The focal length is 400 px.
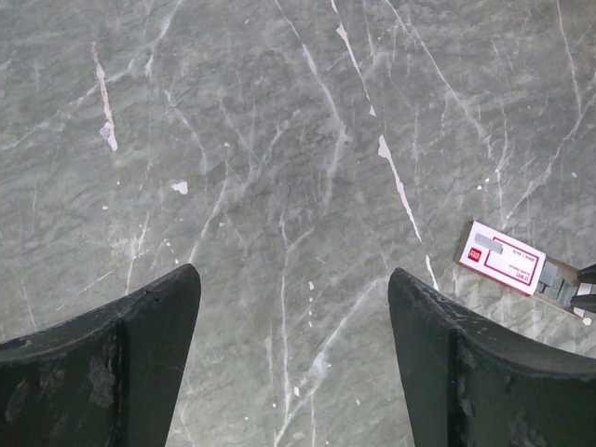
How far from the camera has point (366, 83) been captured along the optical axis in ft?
1.206

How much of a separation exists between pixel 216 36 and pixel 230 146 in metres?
0.108

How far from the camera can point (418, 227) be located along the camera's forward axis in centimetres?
34.3

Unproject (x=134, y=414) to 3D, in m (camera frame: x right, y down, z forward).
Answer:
(-0.039, 0.045, 0.095)

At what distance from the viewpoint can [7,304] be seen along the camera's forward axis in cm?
31.5

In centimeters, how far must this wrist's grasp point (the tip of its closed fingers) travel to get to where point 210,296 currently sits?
19.1

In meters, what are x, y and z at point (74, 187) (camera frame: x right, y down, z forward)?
(-0.185, -0.030, 0.336)

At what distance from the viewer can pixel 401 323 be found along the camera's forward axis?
0.127m

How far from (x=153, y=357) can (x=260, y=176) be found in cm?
25.1

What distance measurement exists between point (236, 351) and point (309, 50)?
27.2cm

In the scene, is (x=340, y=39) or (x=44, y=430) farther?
(x=340, y=39)

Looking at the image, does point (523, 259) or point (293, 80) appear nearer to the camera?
point (523, 259)

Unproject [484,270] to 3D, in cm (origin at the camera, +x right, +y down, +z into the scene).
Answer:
(15.4, 3.9, 32.5)

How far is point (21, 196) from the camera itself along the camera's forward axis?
0.332 m

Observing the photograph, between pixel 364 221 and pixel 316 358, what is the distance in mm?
120

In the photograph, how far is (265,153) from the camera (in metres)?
0.349

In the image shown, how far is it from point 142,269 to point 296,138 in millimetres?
169

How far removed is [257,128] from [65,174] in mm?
164

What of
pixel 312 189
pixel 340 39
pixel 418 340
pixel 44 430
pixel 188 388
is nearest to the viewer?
pixel 44 430

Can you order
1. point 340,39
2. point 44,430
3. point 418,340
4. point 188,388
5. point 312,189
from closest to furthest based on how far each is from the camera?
point 44,430
point 418,340
point 188,388
point 312,189
point 340,39

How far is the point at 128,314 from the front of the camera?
95mm

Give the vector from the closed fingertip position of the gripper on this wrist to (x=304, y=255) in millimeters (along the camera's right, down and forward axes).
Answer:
(8, 8, 184)

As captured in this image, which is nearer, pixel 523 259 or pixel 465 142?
pixel 523 259

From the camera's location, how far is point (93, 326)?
0.088m

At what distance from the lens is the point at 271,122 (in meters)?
0.355

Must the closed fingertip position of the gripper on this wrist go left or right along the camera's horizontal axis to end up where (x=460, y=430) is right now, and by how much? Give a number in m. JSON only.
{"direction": "right", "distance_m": 0.034}

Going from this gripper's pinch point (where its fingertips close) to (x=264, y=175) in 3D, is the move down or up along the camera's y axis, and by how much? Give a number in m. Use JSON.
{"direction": "up", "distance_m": 0.059}
